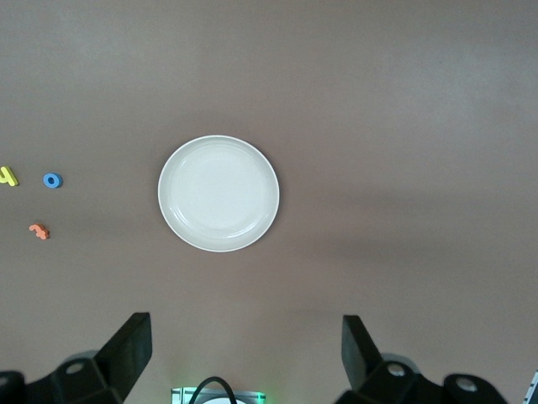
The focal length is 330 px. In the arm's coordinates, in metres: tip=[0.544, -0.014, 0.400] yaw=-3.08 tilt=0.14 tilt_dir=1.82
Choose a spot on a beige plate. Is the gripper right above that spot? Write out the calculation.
Beige plate: at (219, 193)
Spot straight below the gripper: (255, 179)
Error right in the image ≈ -0.062 m
Error up in the image ≈ -0.023 m
Image right, in the arm's axes = (cos(yaw), sin(yaw)) = (cos(-3.08), sin(-3.08)) = (-0.998, -0.062)
Image up, in the arm's axes = (-sin(yaw), cos(yaw)) = (0.062, -0.998)
Move = error right × image right + error up × image up = -0.062 × (-0.998, -0.062) + (-0.023) × (0.062, -0.998) = (0.060, 0.027) m
New position = tip + move = (0.544, -0.014) + (0.060, 0.027) = (0.604, 0.013) m
Length of the move = √(0.060² + 0.027²) = 0.066 m
Lined up (within 0.02 m)? 0.066 ≥ 0.02, so no
